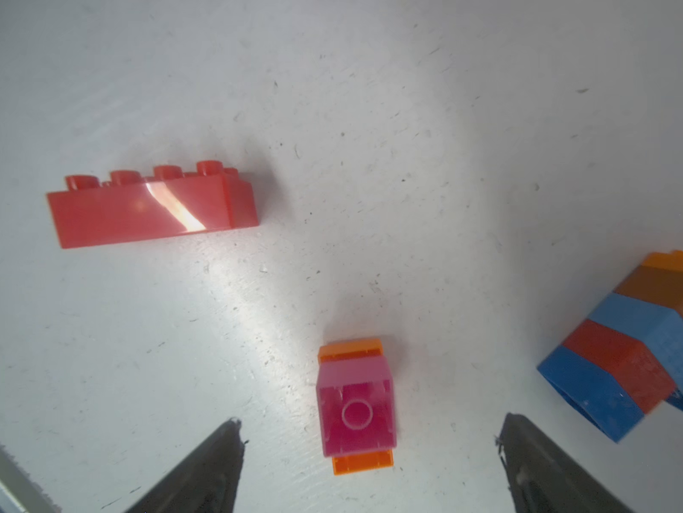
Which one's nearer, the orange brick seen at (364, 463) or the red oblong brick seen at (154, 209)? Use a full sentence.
Comparing the orange brick seen at (364, 463) and the red oblong brick seen at (154, 209), the smaller distance from the camera belongs to the red oblong brick.
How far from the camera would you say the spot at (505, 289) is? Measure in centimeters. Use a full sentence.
The z-distance from the camera to the spot at (505, 289) is 15 cm.
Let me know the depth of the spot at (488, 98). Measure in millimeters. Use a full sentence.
The z-distance from the camera to the spot at (488, 98) is 135 mm.
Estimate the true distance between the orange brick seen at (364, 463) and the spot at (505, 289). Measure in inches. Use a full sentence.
The distance separating the orange brick seen at (364, 463) and the spot at (505, 289) is roughly 4 in.
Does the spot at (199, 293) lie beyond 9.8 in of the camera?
no
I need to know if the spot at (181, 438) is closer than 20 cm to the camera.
yes
